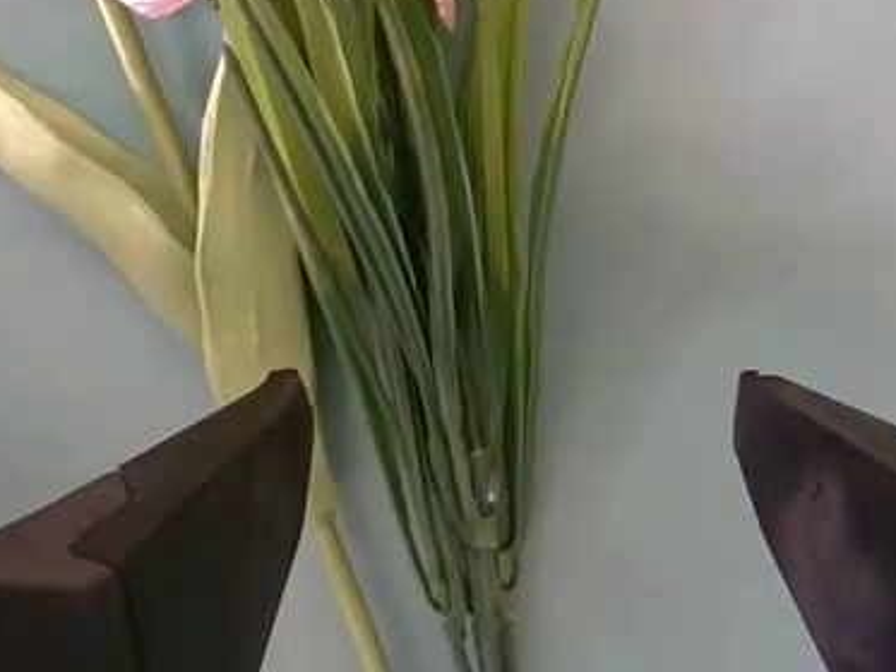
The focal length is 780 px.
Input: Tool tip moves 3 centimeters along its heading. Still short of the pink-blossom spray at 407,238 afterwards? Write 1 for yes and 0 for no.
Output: 0
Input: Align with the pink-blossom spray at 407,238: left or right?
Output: left
